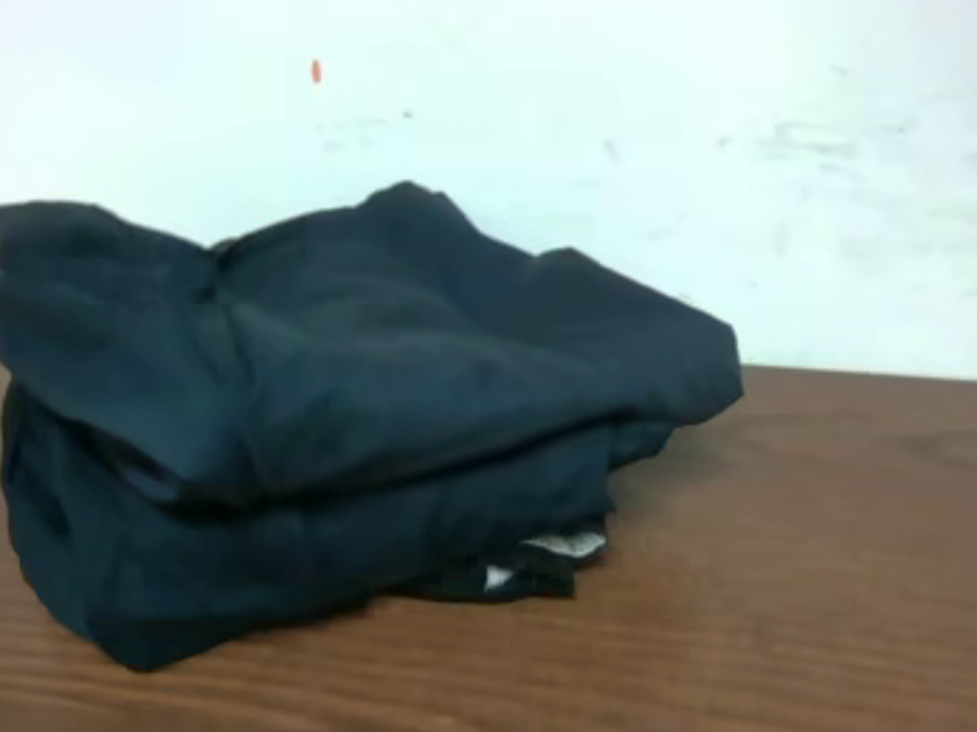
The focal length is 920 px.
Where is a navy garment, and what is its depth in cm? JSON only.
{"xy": [333, 401], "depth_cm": 29.4}
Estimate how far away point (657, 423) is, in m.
0.38
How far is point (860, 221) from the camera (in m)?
0.57
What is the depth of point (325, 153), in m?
0.56
